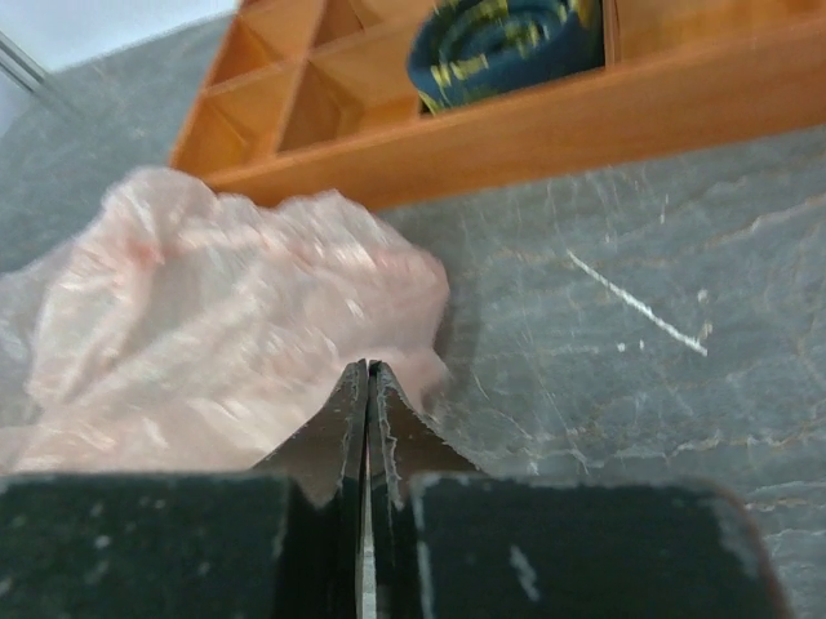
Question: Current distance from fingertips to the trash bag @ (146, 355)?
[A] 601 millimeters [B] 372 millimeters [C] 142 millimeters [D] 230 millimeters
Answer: [C]

